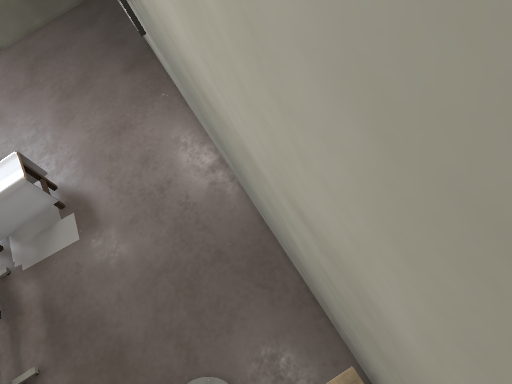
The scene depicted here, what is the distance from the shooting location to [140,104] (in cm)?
393.0

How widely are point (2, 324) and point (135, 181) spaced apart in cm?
156.0

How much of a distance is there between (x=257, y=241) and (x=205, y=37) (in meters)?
2.450

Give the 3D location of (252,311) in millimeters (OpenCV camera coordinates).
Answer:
(-24, 826, 2642)

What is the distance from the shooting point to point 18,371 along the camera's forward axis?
2.873 metres

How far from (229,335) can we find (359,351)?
130.8cm

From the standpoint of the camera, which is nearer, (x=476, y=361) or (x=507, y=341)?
(x=507, y=341)

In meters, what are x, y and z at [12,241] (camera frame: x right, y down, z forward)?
(-2.226, 0.453, 3.493)

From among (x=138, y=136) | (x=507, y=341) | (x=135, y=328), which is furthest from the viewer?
(x=138, y=136)

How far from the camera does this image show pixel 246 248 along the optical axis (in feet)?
9.436

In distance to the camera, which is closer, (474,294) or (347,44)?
(347,44)

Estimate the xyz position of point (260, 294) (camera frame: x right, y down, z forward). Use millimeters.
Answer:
(32, 720, 2684)

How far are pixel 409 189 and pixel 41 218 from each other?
12.908 feet

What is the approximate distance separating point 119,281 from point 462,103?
125.94 inches

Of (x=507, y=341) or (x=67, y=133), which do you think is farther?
(x=67, y=133)

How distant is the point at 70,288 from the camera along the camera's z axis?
3.101 metres

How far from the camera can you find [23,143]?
410.7 centimetres

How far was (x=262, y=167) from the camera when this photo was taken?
798mm

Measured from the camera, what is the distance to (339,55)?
0.180m

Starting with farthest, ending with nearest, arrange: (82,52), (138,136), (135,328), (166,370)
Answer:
1. (82,52)
2. (138,136)
3. (135,328)
4. (166,370)

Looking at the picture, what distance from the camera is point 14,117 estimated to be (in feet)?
14.317

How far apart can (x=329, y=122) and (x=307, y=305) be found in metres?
2.475

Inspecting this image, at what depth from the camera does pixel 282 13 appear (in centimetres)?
21.4
